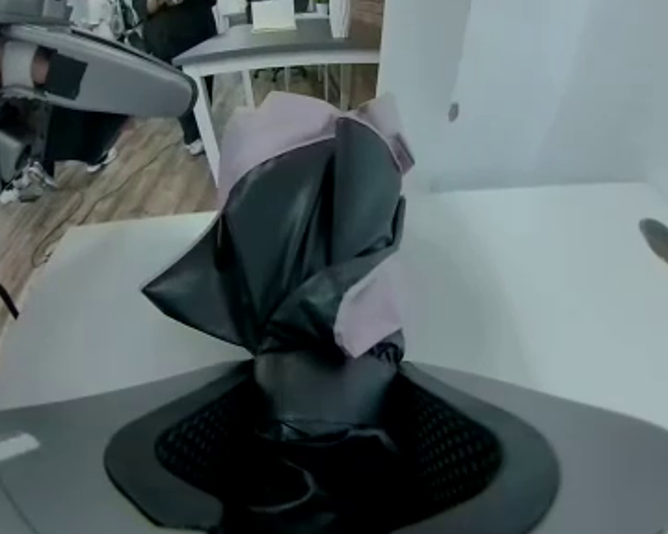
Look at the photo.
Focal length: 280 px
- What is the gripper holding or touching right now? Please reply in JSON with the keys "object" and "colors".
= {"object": "bunched-up folded sheet of flexible material", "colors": ["black", "pale pink"]}
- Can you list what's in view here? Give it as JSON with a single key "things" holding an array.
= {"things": ["dark and pinkish folded material", "grey and black gripper", "white tabletop", "white panel", "desk in the background", "wooden-looking floor", "people's legs and shoes", "grey robot-like part at the upper left"]}
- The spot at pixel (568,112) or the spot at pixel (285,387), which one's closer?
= spot at pixel (285,387)
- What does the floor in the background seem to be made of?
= It looks like wood or wood-effect planks.
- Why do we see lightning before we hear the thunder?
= Light travels much faster than sound, so the flash reaches us first.
